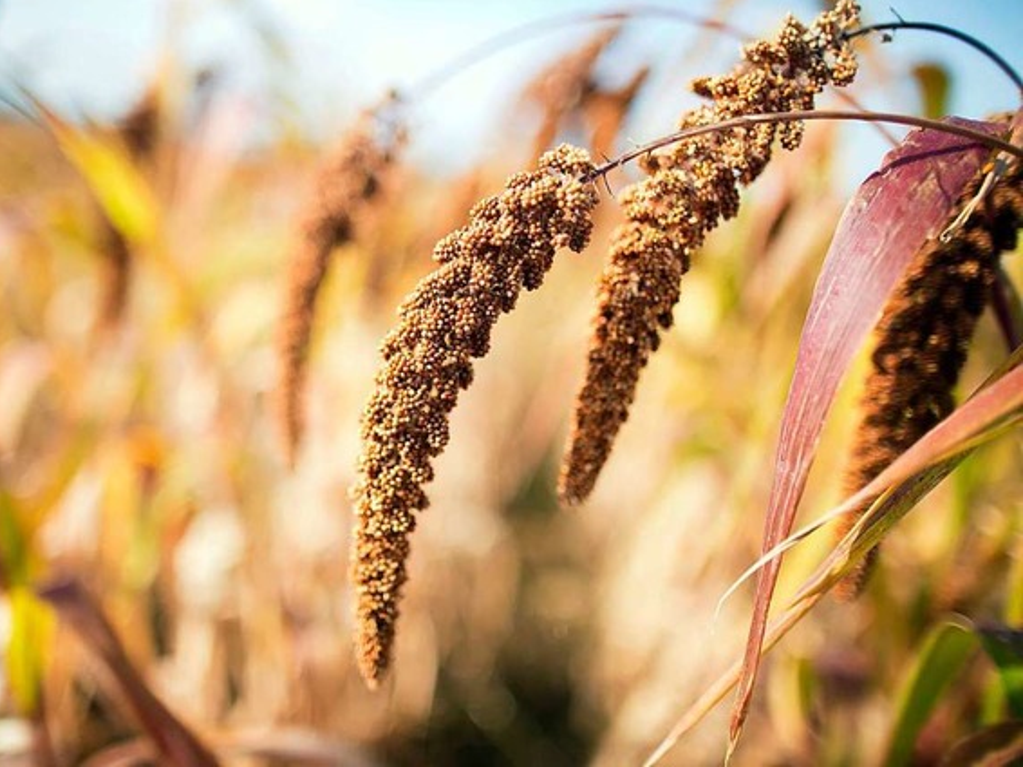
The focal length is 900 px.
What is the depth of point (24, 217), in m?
0.616
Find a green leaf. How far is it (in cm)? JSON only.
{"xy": [109, 178], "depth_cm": 47.9}
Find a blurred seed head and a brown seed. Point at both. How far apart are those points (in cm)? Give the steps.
Blurred seed head: at (319, 246), depth ≈ 39.6 cm
Brown seed: at (447, 369), depth ≈ 24.4 cm
Offset in the image plane ≈ 7.7 cm
Depth offset = 39.6 − 24.4 = 15.2 cm
Total distance = √(offset in the image plane² + depth offset²) = √(7.7² + 15.2²) = 17.0 cm
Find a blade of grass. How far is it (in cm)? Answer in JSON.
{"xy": [844, 324], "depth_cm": 23.1}
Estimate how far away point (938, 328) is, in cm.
27.4
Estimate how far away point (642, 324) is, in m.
0.251
